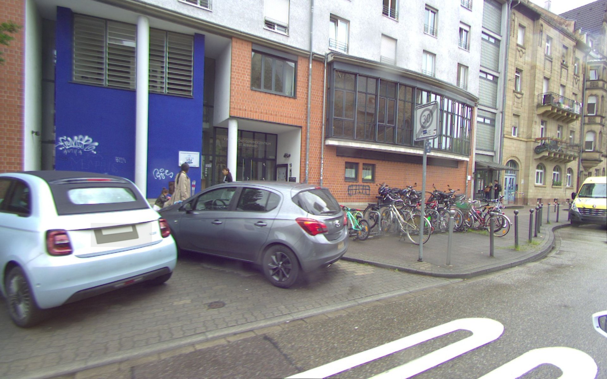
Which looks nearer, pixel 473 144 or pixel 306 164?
pixel 306 164

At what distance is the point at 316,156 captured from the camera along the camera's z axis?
1591 centimetres

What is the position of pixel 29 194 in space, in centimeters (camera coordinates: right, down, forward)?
(-299, 3, 336)

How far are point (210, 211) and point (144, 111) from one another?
29.2 ft

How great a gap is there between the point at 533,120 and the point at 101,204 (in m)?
32.7

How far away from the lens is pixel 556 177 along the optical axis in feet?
99.2

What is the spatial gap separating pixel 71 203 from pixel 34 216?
331 mm

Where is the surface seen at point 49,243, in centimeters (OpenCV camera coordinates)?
(-255, 49, 309)

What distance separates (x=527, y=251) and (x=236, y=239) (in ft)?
22.2

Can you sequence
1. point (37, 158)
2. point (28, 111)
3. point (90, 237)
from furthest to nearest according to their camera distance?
point (37, 158), point (28, 111), point (90, 237)

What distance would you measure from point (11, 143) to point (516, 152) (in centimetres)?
3215

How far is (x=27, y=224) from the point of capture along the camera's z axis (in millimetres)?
3177

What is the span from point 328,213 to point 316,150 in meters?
11.4

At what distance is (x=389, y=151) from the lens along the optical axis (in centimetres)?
1870

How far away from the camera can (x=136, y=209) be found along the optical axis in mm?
3927

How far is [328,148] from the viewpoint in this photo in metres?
16.2

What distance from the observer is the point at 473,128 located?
23.1m

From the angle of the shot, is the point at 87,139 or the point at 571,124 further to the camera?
the point at 571,124

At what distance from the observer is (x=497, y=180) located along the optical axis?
25.0 m

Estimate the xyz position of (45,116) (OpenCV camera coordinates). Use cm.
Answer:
(-1035, -288, 1235)

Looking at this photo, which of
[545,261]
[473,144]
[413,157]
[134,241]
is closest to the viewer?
[134,241]

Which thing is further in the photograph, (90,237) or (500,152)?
(500,152)

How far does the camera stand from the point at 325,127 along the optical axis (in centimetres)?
1590
